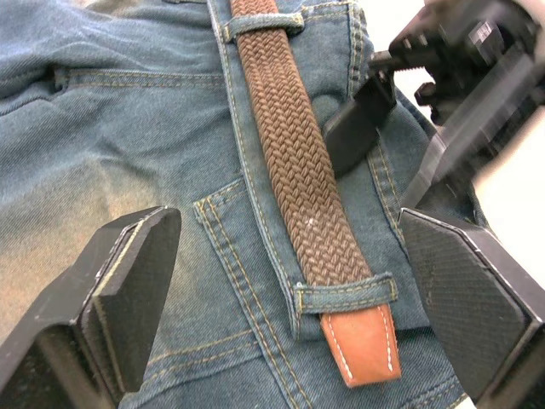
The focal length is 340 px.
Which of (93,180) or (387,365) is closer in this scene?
(387,365)

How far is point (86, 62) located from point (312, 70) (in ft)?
0.400

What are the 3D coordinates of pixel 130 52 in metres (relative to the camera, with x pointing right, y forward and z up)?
(-0.082, 0.192, 0.088)

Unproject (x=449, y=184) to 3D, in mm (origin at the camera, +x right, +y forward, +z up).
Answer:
(72, 135, 8)

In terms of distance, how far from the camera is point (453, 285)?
7.8 centimetres

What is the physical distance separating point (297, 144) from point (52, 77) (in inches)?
5.70

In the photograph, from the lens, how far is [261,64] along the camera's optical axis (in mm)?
176

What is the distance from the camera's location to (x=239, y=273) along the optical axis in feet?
0.458

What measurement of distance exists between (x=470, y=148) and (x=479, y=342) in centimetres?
8.0

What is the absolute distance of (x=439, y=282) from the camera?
0.282ft

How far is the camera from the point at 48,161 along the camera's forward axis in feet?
0.546

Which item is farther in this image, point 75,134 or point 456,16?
point 75,134

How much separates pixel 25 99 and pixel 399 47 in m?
0.192

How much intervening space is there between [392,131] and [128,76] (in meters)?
0.147

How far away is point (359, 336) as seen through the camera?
0.114m

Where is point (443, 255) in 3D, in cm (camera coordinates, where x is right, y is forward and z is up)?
(4.3, 8.3, -1.3)

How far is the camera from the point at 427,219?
3.77 inches

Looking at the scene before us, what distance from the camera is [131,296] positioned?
0.069 metres

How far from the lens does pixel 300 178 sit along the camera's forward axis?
5.80 inches

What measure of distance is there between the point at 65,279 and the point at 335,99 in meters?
0.151
